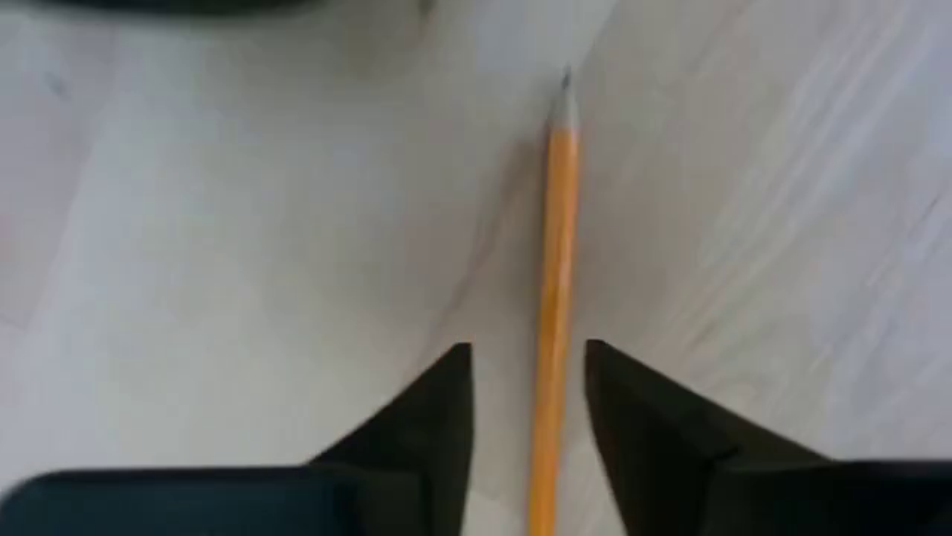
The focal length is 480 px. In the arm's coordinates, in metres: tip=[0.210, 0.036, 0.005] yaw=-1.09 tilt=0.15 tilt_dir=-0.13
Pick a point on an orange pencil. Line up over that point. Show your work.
Orange pencil: pixel (563, 121)
Spot straight below the gripper: (520, 347)
Gap right in the image ≈ 0.009 m
Gap up in the image ≈ 0.052 m
Image right, in the arm's axes = (cos(yaw), sin(yaw)) = (cos(-1.09), sin(-1.09)) = (0.462, -0.887)
Image up, in the arm's axes = (-sin(yaw), cos(yaw)) = (0.887, 0.462)
Move = gap right · image right + gap up · image up = 0.009 · (0.462, -0.887) + 0.052 · (0.887, 0.462) = (0.050, 0.016) m
Target = tip + move = (0.210, 0.036) + (0.050, 0.016) = (0.260, 0.052) m
Length of the move = √(0.050² + 0.016²) = 0.052 m
Lined up already (within 0.02 m)? 0.052 ≥ 0.02, so no
